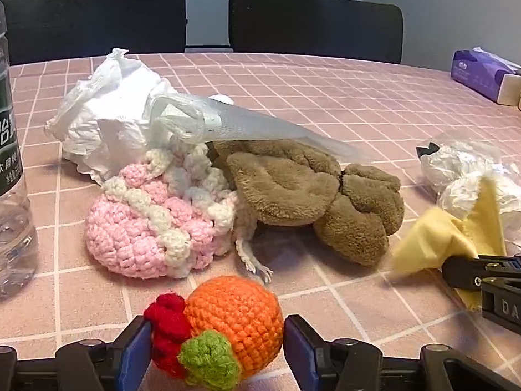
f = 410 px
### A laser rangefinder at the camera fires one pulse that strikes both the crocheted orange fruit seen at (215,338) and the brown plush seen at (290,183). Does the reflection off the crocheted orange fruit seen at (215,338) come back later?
No.

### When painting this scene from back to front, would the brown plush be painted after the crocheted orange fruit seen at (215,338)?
No.

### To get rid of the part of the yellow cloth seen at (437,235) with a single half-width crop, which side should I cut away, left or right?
Right.

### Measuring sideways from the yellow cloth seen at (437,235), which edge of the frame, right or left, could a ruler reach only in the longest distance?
Left.

